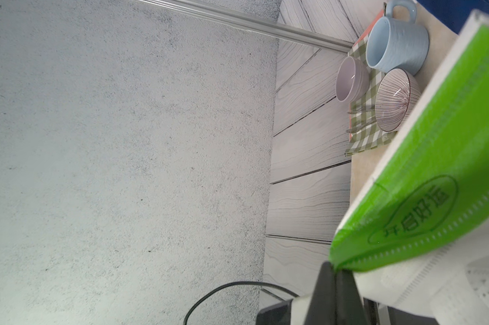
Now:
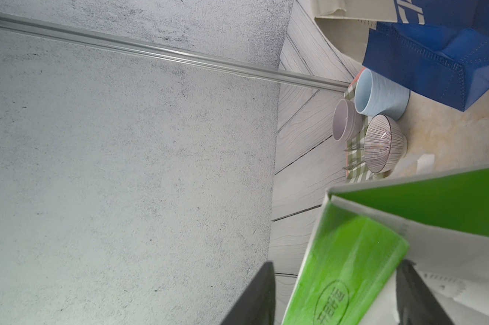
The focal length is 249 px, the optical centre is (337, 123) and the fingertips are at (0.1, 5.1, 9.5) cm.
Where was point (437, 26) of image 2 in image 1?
out of view
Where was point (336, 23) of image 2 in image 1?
out of view
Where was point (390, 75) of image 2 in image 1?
[430, 4]
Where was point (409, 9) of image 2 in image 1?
out of view
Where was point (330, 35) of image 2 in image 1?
out of view
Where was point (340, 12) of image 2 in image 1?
out of view
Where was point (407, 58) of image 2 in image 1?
out of view
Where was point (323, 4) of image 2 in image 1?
out of view
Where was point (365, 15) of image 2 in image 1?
out of view
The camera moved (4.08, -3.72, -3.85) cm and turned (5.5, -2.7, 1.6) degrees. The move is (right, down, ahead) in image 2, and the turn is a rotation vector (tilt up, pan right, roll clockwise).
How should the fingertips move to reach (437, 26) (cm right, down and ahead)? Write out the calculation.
Match in image 1: out of view, so can't triangulate
Depth by eye ≈ 26.4 cm
Right of the camera ≈ 10.7 cm
Down from the camera ≈ -9.7 cm
From the fingertips = (right, down, depth) - fingertips = (10.7, -9.7, 26.4) - (0.1, 5.1, 9.5) = (10.6, -14.8, 16.9) cm
Between the fingers? no
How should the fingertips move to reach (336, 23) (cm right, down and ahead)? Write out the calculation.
Match in image 1: out of view, so can't triangulate
Depth by eye ≈ 25.5 cm
Right of the camera ≈ -0.1 cm
Down from the camera ≈ -9.7 cm
From the fingertips = (right, down, depth) - fingertips = (-0.1, -9.7, 25.5) - (0.1, 5.1, 9.5) = (-0.2, -14.8, 16.0) cm
Between the fingers? no
